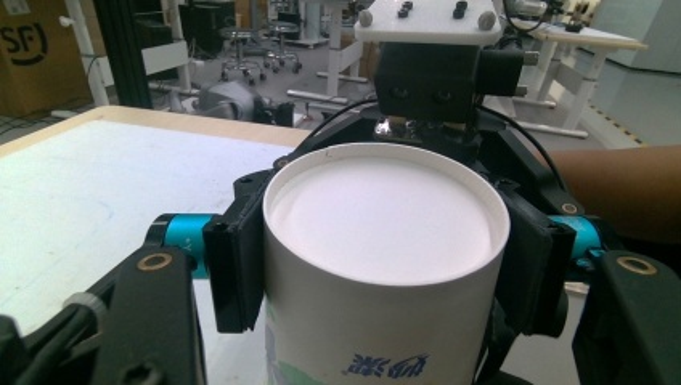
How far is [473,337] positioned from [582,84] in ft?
10.27

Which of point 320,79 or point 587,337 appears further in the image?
point 320,79

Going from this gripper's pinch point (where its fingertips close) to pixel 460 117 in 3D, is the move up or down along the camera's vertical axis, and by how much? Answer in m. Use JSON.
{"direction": "up", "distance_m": 0.039}

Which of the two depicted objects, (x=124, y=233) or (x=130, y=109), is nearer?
(x=124, y=233)

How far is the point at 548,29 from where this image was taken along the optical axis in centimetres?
252.1

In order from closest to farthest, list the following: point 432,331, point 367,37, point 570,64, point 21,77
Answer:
point 432,331 < point 367,37 < point 21,77 < point 570,64

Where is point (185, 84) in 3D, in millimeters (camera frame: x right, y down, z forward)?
(-1152, -802, 2576)

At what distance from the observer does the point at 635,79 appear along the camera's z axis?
4.58m

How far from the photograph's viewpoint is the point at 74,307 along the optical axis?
6.3 centimetres

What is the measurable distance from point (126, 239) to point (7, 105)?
96.55 inches

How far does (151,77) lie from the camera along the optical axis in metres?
2.41

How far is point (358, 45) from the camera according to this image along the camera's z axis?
2.99m

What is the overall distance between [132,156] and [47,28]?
2255 mm

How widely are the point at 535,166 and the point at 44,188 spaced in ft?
1.50

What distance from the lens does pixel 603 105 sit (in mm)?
3384

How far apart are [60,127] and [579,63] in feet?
11.84

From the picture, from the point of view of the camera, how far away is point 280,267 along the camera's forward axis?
0.07 meters

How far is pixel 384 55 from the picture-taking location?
0.467 ft

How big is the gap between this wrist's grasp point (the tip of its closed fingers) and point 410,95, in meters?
0.06

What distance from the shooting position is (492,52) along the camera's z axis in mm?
135

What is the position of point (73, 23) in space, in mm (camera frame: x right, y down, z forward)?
(-1337, -845, 1728)

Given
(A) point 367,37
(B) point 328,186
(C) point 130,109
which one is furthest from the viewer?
(C) point 130,109

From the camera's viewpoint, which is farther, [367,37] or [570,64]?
[570,64]

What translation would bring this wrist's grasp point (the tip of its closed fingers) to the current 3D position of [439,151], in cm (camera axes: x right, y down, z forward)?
(3.4, -2.5, 4.0)

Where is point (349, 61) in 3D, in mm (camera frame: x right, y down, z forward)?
(68, -1044, 2784)

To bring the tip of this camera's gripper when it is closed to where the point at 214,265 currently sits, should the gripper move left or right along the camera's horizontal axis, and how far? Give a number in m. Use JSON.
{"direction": "left", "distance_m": 0.037}
